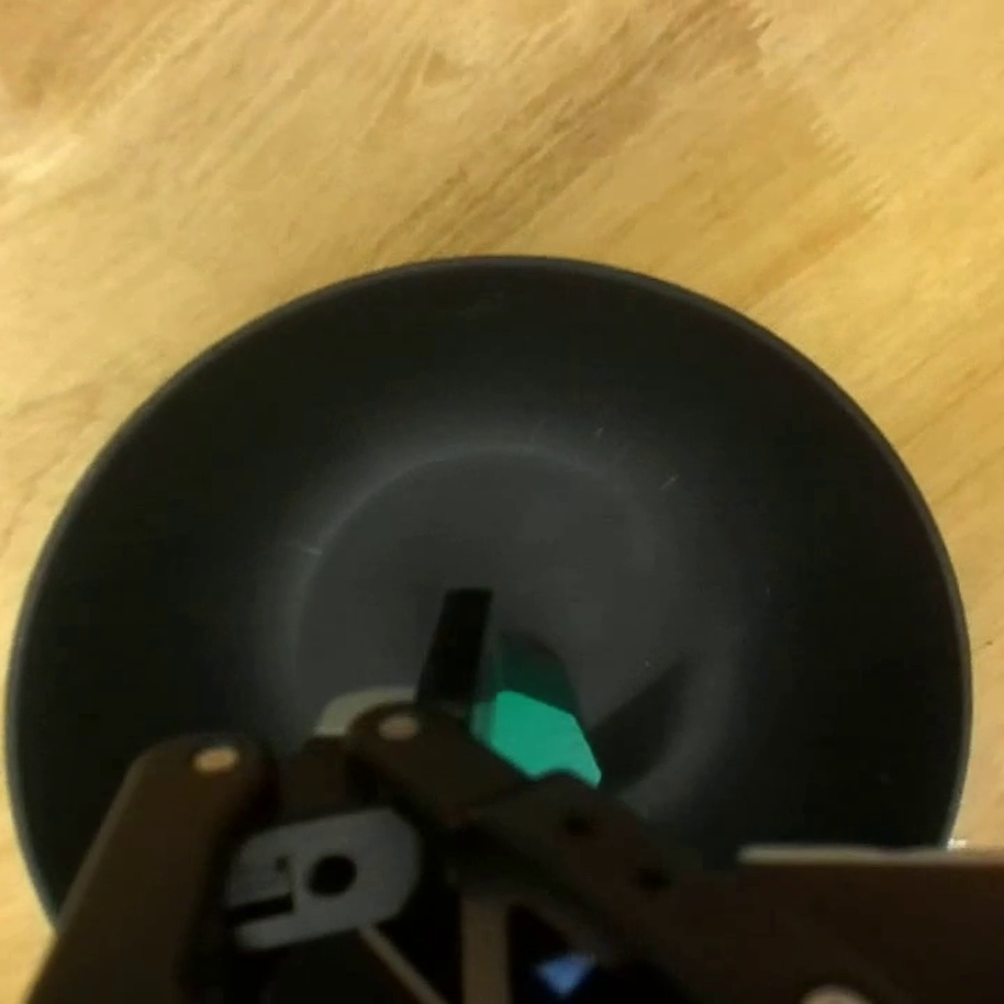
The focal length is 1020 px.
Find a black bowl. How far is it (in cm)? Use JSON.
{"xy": [522, 427], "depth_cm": 23.5}
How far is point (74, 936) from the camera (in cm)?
8.4
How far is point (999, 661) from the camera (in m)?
0.265
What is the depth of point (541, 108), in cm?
23.2
